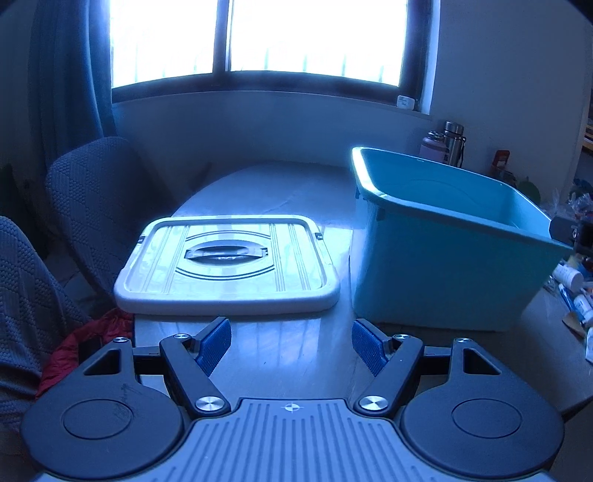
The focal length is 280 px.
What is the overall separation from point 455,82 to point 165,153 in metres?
1.05

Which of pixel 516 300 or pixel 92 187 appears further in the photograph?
pixel 92 187

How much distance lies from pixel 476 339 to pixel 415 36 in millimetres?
984

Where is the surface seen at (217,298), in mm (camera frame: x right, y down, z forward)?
(-91, 50, 331)

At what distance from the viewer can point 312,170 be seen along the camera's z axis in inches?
32.52

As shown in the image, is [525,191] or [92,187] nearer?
[92,187]

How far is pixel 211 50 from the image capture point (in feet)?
2.60

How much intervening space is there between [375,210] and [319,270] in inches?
6.67

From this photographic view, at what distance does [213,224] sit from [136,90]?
0.87 meters

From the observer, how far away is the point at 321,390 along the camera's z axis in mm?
260

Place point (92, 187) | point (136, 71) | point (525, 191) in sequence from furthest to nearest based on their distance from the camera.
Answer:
point (136, 71) > point (525, 191) > point (92, 187)

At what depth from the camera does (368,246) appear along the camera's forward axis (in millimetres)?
283

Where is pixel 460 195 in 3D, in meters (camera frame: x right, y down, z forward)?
(0.286, -0.104, 0.402)

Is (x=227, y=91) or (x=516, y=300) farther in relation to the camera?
(x=227, y=91)

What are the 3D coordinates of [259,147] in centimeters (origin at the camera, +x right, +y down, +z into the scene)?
(-10.9, -36.7, 87.5)

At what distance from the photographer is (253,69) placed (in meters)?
0.87

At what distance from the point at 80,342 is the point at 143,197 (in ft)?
1.69

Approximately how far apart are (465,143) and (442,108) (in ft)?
0.48

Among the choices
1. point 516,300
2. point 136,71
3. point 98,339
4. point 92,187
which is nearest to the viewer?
point 516,300

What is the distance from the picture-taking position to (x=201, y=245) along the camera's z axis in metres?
0.44

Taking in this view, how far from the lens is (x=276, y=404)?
0.199 ft

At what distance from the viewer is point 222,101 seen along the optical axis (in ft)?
2.60

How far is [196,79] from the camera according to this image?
2.742ft
